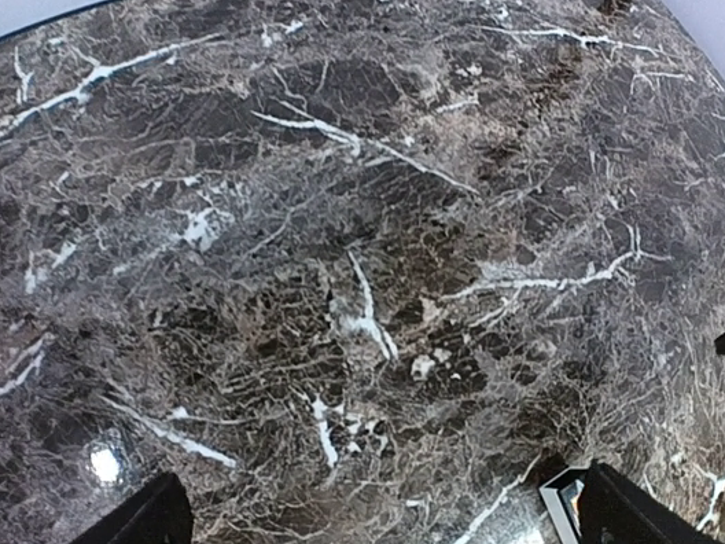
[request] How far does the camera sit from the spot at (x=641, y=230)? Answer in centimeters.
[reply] Roughly 35.5cm from the viewpoint.
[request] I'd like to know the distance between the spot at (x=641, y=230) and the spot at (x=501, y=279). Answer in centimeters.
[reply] Around 15.7cm.
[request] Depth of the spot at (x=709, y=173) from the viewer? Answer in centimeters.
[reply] About 40.8cm.
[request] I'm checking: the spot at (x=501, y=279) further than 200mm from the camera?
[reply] Yes
